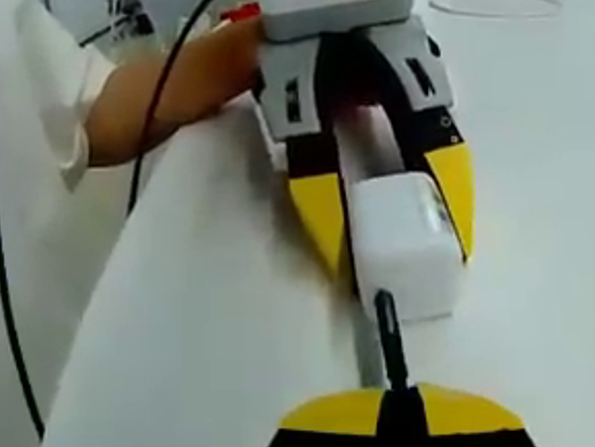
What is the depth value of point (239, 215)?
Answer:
23.3 cm
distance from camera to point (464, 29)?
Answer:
46.7 cm
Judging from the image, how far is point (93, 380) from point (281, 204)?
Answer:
13.2 cm
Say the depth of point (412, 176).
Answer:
16.8 cm
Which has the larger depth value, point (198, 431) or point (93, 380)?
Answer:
point (93, 380)
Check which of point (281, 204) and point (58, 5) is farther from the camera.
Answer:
point (58, 5)
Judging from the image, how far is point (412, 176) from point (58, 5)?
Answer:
591.6 cm
